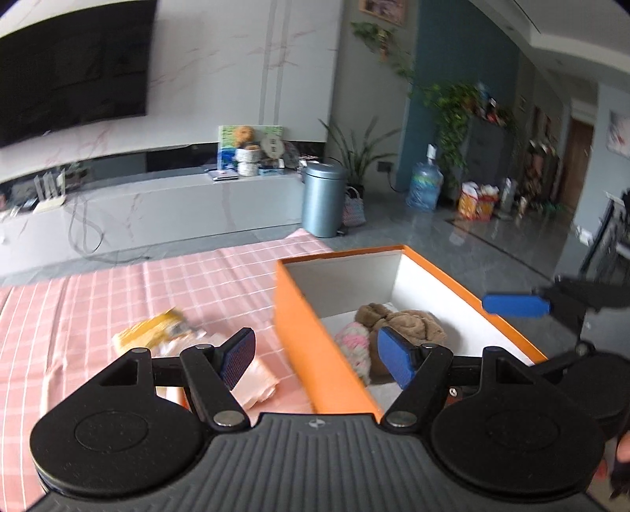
Range to the pink checked cloth at [118, 292]? Use cm. Tell me briefly.

Depth: 43 centimeters.

What margin of depth does the spot at pixel [514, 72] have over the orange box at [307, 323]? Use cm. Tell me briefly.

Close to 229 centimeters.

what depth is the spot at pixel [436, 75] at
Use cm. Tell me briefly.

Approximately 206 centimeters.

Need depth of the spot at pixel [480, 253] from the camera. Use cm. Tell me briefly.

Somewhere near 180 centimeters.

Measure the straight-line distance from the brown plush braid at [410, 321] to the pale pink cloth at [256, 380]. Use cm. Tell me briefly.

Around 19 centimeters.

How far do you reckon the pink checked cloth at [118, 292] is from the orange box at [307, 323]? Use cm. Tell me briefly.

approx 37 centimeters

Kindly provide the distance between the spot at pixel [380, 76] and the spot at pixel [327, 92]. Use cm. Tell me briefly.

Close to 51 centimeters.

Work out whether the spot at pixel [515, 236] or the brown plush braid at [410, 321] is the more distant one. Answer in a sentence.

The spot at pixel [515, 236] is further.

